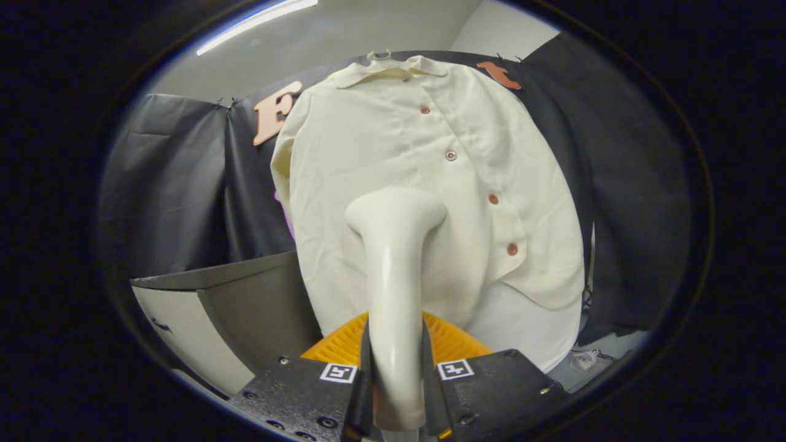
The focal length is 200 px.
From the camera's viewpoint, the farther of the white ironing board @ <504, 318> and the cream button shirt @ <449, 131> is the cream button shirt.
